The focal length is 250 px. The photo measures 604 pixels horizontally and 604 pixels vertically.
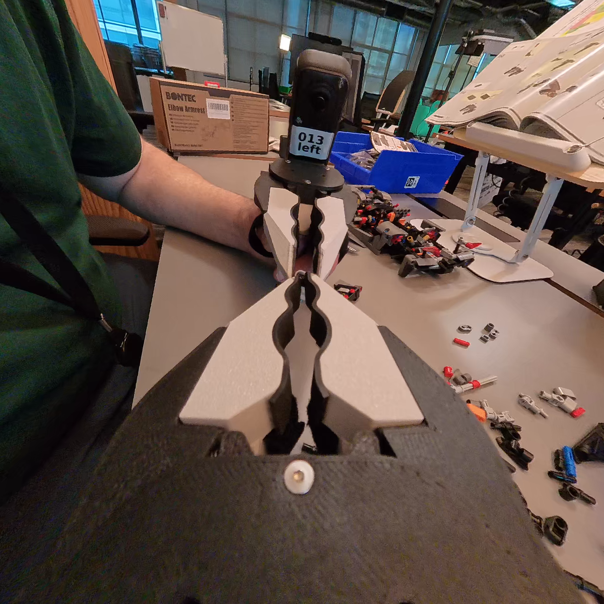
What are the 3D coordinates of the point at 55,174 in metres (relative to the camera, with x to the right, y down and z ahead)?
(-0.195, -0.101, 0.201)

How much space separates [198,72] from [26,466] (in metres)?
4.970

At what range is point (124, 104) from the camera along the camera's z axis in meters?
4.503

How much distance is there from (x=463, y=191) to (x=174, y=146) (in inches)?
134.14

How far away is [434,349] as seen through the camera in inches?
10.59

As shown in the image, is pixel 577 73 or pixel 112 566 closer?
pixel 112 566

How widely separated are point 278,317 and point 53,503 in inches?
10.42

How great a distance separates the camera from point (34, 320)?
178 millimetres

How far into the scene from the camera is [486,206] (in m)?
2.565

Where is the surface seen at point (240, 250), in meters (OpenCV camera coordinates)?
(-0.090, -0.075, 0.368)

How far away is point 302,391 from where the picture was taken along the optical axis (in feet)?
0.699

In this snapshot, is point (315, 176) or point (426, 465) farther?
point (315, 176)

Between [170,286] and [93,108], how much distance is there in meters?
0.199

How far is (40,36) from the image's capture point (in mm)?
198

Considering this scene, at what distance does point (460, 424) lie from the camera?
0.207 feet

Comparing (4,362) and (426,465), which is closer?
(426,465)

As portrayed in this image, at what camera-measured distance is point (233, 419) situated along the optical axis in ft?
0.208
